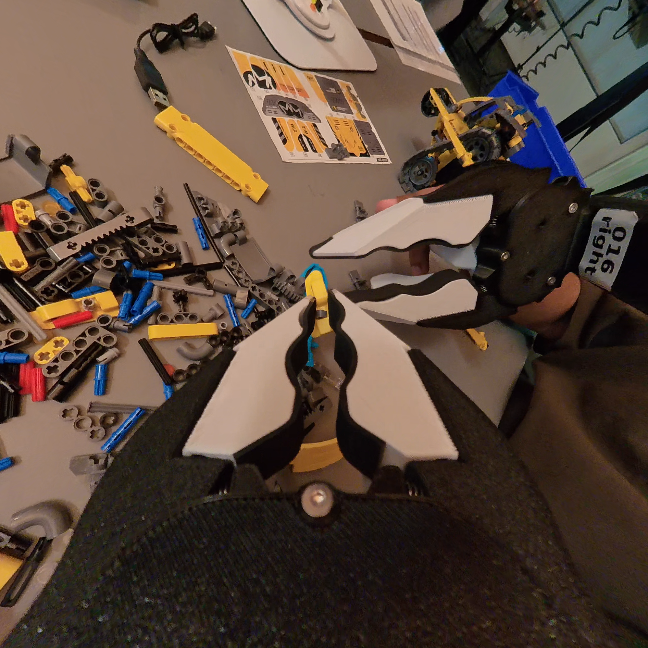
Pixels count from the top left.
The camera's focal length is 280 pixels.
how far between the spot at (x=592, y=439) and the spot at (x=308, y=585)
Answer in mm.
approximately 372 millimeters
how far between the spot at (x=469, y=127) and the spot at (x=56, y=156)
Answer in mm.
approximately 417 millimeters
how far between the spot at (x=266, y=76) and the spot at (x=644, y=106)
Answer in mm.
approximately 6928 millimeters
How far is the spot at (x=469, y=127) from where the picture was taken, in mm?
approximately 350 millimeters
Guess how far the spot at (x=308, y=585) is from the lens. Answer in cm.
approximately 4.2 centimeters
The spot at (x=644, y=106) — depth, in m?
approximately 4.189 meters
